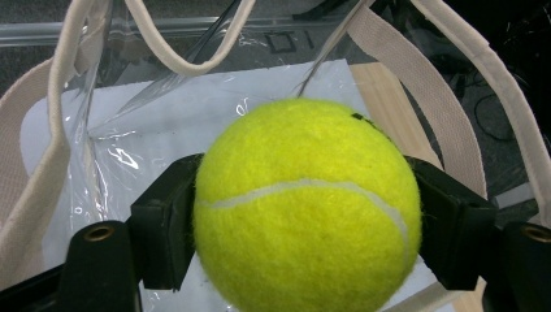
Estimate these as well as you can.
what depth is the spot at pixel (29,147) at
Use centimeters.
around 27.6cm
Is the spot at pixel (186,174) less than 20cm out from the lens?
yep
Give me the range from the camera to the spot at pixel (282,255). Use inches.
around 2.4in
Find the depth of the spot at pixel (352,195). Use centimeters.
around 6.1cm
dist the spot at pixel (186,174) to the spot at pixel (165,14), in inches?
around 51.0in
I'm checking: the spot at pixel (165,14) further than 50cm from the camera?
yep
